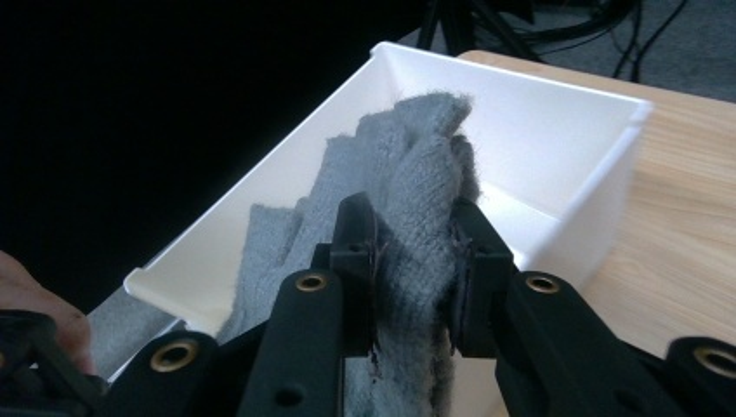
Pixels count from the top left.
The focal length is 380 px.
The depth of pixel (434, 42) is 146cm.
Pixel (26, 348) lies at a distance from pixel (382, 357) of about 9cm.
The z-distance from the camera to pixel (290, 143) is 31cm.
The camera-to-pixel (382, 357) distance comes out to 9cm.
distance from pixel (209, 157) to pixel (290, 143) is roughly 85cm
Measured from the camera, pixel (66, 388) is 10cm away.
